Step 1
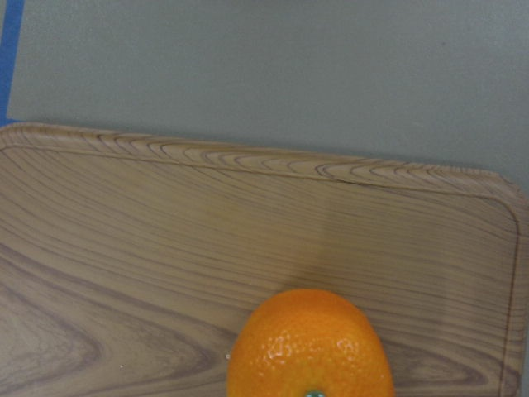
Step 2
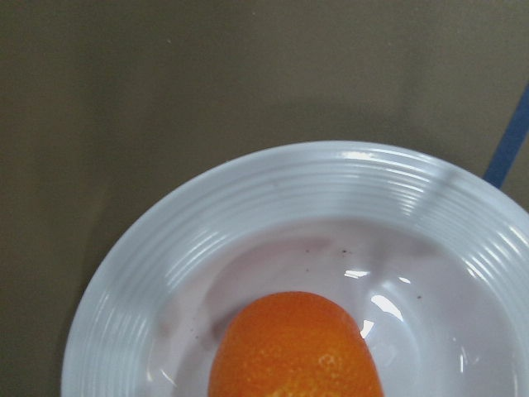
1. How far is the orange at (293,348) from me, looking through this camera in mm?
135
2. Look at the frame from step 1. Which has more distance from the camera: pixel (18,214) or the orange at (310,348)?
pixel (18,214)
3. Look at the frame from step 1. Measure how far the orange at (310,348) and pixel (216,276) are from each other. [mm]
66
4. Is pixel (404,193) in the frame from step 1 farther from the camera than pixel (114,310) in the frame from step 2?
yes
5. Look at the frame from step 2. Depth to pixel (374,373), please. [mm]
148
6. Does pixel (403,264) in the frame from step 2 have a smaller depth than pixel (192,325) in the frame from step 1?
yes
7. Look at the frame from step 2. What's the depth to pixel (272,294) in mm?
168
